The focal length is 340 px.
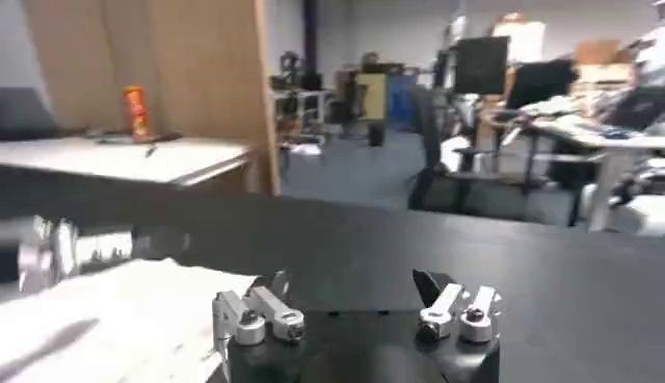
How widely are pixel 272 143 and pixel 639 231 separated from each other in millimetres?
2494

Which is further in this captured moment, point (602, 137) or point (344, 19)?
point (344, 19)

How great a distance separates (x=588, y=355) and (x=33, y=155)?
1.52 m

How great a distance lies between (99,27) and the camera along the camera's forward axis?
170.4 cm

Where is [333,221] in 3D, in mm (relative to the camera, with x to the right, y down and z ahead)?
(-3, 45, 600)

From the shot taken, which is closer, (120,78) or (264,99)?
(264,99)

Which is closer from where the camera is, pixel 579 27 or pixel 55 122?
pixel 55 122

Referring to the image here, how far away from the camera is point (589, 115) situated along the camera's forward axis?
1851 mm

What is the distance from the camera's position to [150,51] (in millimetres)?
1526

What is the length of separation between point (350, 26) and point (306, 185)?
197.25 inches

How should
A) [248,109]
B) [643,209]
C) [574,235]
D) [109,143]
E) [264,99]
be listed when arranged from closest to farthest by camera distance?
[574,235]
[264,99]
[109,143]
[248,109]
[643,209]

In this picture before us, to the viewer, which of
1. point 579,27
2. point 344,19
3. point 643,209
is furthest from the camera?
point 344,19

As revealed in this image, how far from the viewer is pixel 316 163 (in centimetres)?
438.1

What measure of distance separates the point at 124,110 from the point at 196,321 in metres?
1.94

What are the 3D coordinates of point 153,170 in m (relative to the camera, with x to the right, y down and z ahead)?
(-0.521, -0.073, 0.965)

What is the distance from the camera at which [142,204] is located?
2.222 ft

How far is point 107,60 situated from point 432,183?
1.80 metres

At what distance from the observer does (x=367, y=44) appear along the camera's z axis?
7.10 m

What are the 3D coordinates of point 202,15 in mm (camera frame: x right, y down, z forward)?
(-565, -766, 1427)

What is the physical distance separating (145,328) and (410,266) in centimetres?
31.1

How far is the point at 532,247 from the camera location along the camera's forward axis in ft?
1.63

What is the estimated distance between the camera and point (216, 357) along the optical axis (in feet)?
0.94

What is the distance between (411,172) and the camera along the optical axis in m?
4.03
